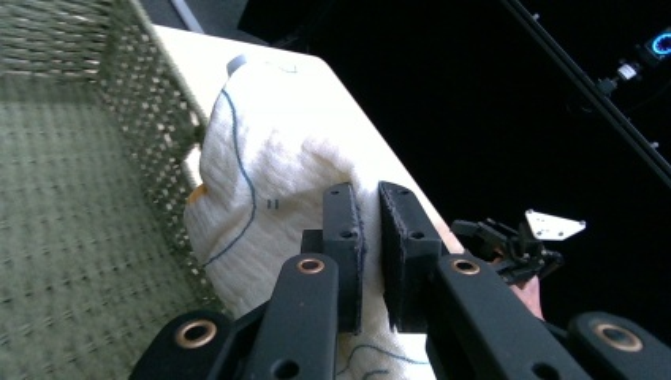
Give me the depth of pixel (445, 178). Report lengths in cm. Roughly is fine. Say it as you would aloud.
One hundred forty-one centimetres

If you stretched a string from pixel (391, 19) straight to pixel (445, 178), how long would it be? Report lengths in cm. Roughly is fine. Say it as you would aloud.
Sixty-nine centimetres

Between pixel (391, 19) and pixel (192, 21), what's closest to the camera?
Pixel (391, 19)

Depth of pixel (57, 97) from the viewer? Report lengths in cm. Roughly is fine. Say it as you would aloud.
Thirty centimetres

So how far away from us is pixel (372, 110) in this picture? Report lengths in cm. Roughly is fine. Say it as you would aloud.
One hundred fifty-three centimetres

